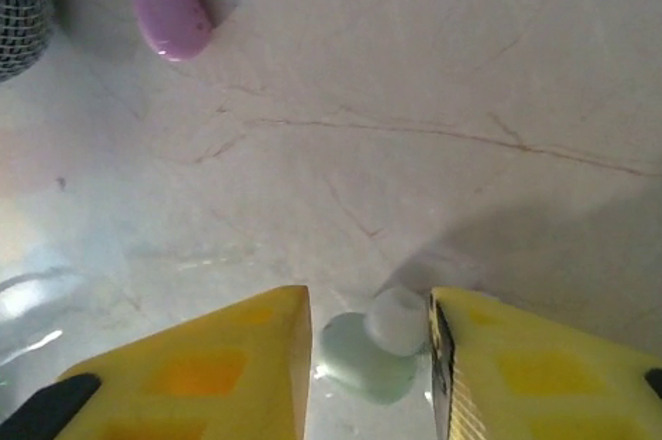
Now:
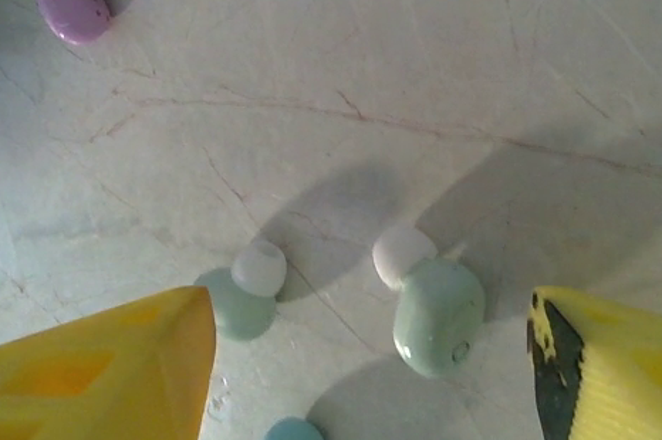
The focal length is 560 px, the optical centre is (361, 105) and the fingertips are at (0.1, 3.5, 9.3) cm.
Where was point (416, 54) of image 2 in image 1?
[601, 70]
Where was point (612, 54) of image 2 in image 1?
out of view
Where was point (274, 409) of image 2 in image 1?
out of view
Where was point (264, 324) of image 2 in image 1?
[406, 387]
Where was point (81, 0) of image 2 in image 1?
[180, 12]
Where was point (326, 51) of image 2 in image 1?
[474, 66]
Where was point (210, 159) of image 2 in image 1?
[332, 189]
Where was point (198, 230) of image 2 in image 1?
[320, 266]
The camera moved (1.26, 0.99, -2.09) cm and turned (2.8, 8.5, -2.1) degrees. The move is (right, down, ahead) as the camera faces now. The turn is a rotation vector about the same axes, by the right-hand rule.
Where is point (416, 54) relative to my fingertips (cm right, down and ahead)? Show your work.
Match in image 1: (601, 70)
Lens distortion: small
Corrected for the turn = (601, 70) rotated by (-2.8, -8.5, 2.1) degrees = (508, 105)
Parallax in x = 508 - 416 = 92 px
Pixels from centre = 508 - 361 = 147 px
Depth = (focal length * move right - pixels from centre * move ahead) / parallax = (560 * 1.26 - 147 * (-2.09)) / 92 = (705.6 - (-307.23)) / 92 = 1012.83 / 92 = 11.0 cm
Right of the camera = (x - centre x) * depth / focal length = (416 - 361) * 11.0 / 560 = 1.1 cm
Down from the camera = (y - centre y) * depth / focal length = (54 - 105) * 11.0 / 560 = -1.0 cm
From the fingertips = (right, down, depth) - fingertips = (1.1, -1.0, 11.0) - (0.1, 3.5, 9.3) = (1.0, -4.5, 1.7) cm
Would the fingertips close on that exact spot? no
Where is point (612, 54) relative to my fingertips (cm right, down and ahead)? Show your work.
Match in image 1: out of view, so can't triangulate
Depth ~ 9.1 cm
Right of the camera = (x - centre x) * depth / focal length = (612 - 361) * 9.1 / 560 = 4.1 cm
Down from the camera = (y - centre y) * depth / focal length = (54 - 105) * 9.1 / 560 = -0.8 cm
From the fingertips = (right, down, depth) - fingertips = (4.1, -0.8, 9.1) - (0.1, 3.5, 9.3) = (4.0, -4.3, -0.2) cm
Would the fingertips close on that exact spot? no
